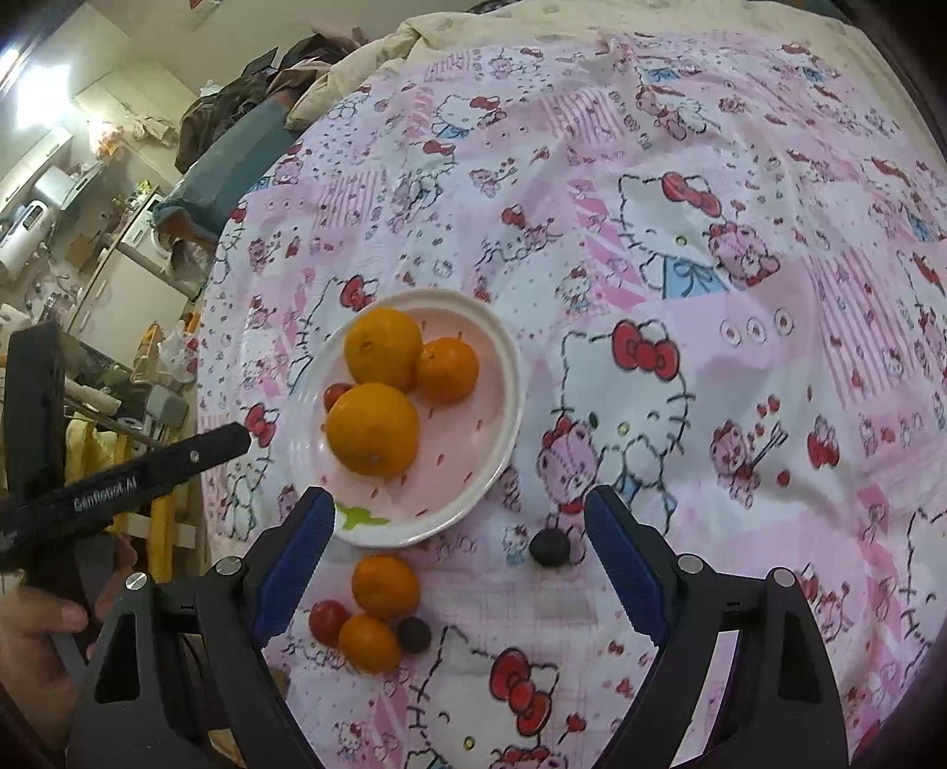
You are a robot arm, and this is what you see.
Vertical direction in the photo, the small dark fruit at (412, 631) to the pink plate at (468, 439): up.
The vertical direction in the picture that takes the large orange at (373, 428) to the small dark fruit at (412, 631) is down.
